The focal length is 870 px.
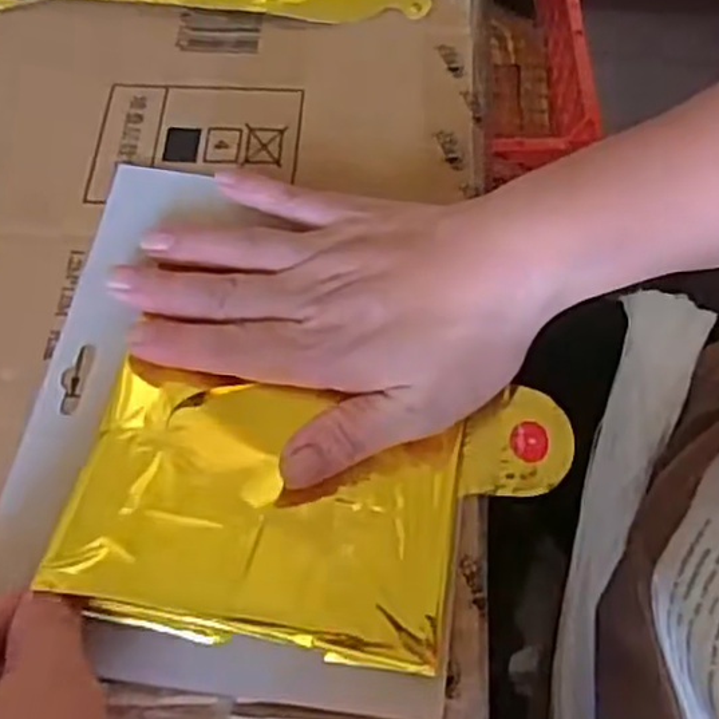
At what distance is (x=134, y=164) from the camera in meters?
0.386

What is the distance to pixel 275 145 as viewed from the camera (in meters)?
0.388

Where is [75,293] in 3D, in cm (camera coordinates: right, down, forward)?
(-11.2, -2.9, 35.8)

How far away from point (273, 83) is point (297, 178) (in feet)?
0.181

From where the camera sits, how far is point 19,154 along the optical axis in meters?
0.390

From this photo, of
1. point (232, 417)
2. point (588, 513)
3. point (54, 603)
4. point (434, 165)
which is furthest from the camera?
point (588, 513)

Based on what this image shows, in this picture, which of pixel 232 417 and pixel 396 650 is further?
pixel 232 417

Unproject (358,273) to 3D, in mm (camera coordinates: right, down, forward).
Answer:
(0, -34, 329)

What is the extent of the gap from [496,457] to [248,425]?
0.307 ft

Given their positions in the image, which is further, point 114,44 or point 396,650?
point 114,44

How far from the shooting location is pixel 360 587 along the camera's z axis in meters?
0.314

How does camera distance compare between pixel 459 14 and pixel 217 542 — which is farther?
pixel 459 14

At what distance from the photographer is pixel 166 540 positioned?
0.313m

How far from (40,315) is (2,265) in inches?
1.19

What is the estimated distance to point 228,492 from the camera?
32.5 cm

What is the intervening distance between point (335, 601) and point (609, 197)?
16.9 centimetres

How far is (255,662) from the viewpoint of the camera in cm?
31.3

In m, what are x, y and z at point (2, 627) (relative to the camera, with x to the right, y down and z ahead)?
(-0.105, 0.076, 0.287)

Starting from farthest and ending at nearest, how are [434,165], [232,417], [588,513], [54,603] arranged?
[588,513]
[434,165]
[232,417]
[54,603]

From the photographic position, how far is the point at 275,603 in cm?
30.9

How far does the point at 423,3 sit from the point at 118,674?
12.39 inches

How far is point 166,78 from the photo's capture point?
0.402 m

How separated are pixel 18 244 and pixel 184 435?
11.8 centimetres
